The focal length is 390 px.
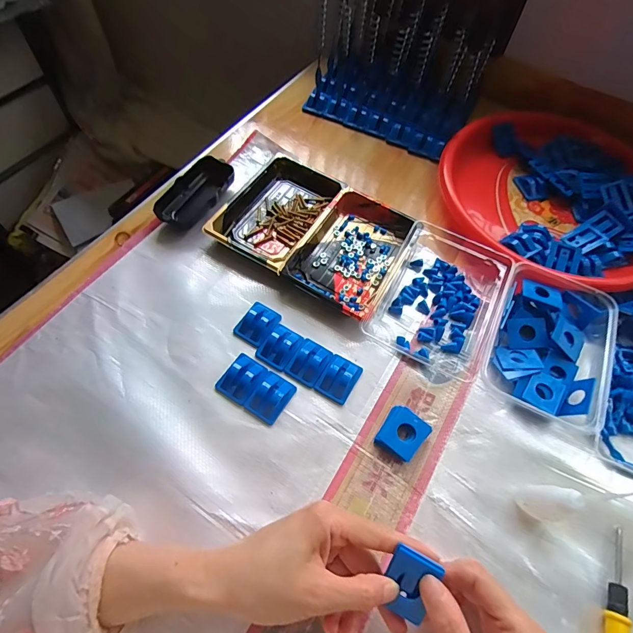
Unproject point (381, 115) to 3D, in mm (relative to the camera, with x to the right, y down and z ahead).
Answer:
(99, -305, 592)

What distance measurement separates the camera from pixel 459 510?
34.2 centimetres

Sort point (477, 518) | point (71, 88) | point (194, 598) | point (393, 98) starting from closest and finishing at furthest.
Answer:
point (194, 598) → point (477, 518) → point (393, 98) → point (71, 88)

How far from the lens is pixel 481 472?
36.0cm

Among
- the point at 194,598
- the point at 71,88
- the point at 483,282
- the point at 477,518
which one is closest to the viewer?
the point at 194,598

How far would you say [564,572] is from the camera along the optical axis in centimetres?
32.4

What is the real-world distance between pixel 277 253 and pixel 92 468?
0.285m

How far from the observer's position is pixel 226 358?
0.397 metres

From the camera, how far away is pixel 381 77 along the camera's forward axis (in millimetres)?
619

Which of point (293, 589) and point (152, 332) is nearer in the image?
point (293, 589)

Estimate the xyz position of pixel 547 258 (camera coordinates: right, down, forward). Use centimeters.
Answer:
(27.9, -7.0, 47.1)

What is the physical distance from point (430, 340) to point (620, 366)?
0.631 ft

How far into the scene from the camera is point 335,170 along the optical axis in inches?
21.24

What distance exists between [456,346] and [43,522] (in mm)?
382

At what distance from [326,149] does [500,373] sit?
38.8 cm

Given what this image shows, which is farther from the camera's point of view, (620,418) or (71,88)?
(71,88)

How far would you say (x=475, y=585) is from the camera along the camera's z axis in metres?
0.265

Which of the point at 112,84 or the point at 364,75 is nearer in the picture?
the point at 364,75

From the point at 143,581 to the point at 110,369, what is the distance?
19.6 centimetres

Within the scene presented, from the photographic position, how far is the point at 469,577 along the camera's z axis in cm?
26.8

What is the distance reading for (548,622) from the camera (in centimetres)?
30.7

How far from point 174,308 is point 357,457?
244mm

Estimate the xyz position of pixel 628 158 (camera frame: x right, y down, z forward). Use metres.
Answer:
(0.431, -0.218, 0.539)
